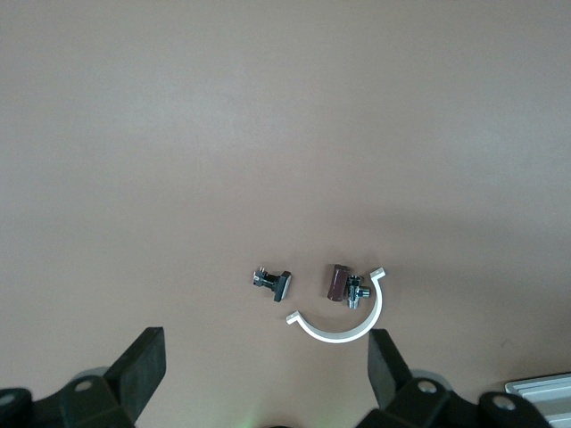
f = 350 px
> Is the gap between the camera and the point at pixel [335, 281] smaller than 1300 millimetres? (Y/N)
Y.
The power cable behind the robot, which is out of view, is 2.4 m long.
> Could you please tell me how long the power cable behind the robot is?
The power cable behind the robot is 2.4 m long.
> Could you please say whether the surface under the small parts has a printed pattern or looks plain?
The surface looks plain, with no printed pattern.
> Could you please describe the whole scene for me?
A few small parts lie close together on a plain, light surface, including a white curved piece, a dark brown block and two small fittings with black and metallic areas. Two black gripper fingers reach in from the bottom of the view. The corner of a pale, rimmed object shows at the lower right.
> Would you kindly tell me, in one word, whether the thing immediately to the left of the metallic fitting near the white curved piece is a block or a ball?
Block
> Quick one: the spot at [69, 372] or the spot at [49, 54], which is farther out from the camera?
The spot at [69, 372].
